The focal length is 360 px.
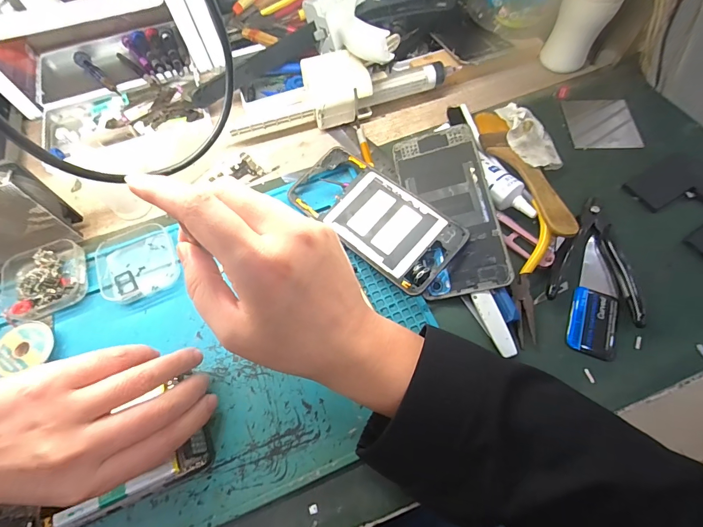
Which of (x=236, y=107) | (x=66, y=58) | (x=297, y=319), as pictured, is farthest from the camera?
(x=66, y=58)

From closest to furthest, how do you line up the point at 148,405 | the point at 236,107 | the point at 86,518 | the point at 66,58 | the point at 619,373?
the point at 148,405, the point at 86,518, the point at 619,373, the point at 236,107, the point at 66,58

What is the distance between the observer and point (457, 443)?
0.628ft

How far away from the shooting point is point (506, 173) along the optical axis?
32.2 centimetres

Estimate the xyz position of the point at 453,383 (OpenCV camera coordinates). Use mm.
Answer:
(57, 67, 200)

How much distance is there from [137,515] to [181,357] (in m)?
0.110

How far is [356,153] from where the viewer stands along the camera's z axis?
37.8cm

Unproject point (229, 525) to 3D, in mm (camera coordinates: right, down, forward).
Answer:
(-81, 175, 239)

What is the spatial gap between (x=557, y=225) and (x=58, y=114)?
1.820ft

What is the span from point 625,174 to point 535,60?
0.181m

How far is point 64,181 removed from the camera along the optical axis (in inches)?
15.28

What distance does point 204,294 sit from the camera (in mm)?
193

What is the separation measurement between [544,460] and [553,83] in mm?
396

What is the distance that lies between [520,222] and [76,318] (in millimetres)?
403

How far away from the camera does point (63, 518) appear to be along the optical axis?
0.779 feet

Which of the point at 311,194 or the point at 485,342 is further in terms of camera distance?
the point at 311,194

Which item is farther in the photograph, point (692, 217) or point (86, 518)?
point (692, 217)

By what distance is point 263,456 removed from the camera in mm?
255

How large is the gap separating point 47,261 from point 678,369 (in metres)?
0.524

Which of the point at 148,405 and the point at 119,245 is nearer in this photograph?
the point at 148,405

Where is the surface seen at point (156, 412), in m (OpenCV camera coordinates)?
(-0.118, 0.090, 0.215)

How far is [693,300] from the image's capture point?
0.288m

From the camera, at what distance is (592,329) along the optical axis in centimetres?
28.2
